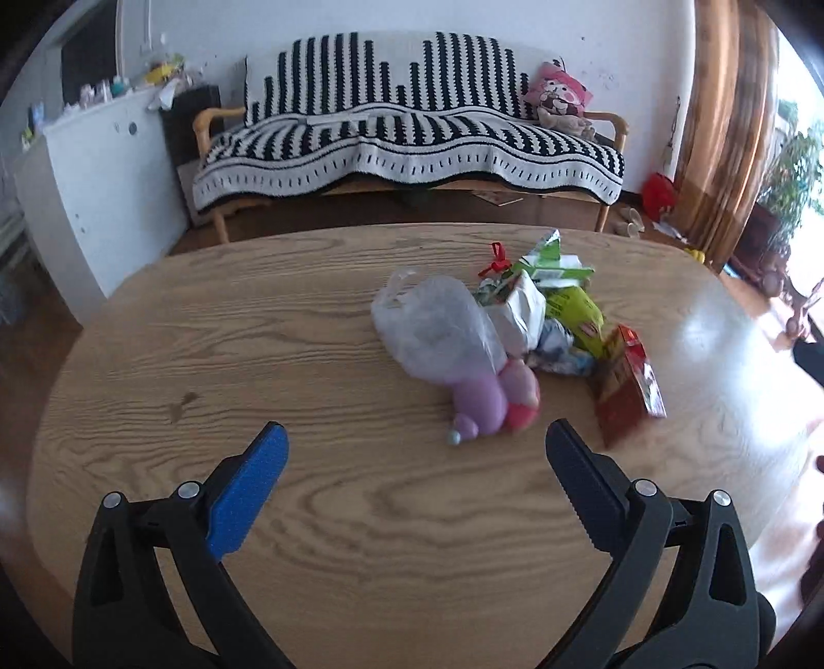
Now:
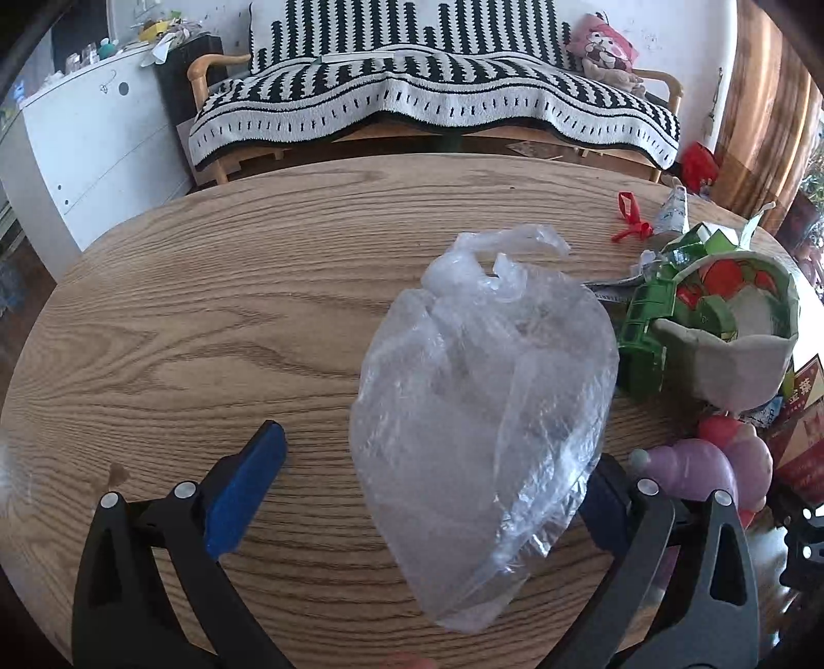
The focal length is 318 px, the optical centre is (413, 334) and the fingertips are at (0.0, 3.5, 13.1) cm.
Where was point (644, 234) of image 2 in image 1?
[510, 269]
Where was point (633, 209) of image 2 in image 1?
[500, 251]
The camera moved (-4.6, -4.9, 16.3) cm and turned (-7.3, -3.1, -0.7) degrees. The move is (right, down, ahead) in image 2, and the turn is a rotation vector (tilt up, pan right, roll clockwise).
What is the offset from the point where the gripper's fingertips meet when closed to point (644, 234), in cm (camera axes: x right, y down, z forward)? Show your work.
In image 1: (510, 269)
Lens distortion: too large to triangulate
Depth ≈ 17.8 cm
Right of the camera ≈ 16.9 cm
Down from the camera ≈ -7.3 cm
Offset = (right, down, depth) − fingertips = (16.9, -7.3, 17.8) − (0.0, 3.5, 13.1) = (16.9, -10.8, 4.7) cm
Between the fingers? no
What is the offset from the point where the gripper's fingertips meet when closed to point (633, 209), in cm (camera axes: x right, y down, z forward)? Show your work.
In image 1: (500, 251)
Lens distortion: too large to triangulate
Depth ≈ 19.3 cm
Right of the camera ≈ 17.5 cm
Down from the camera ≈ -9.9 cm
Offset = (right, down, depth) − fingertips = (17.5, -9.9, 19.3) − (0.0, 3.5, 13.1) = (17.5, -13.4, 6.2) cm
Between the fingers? no
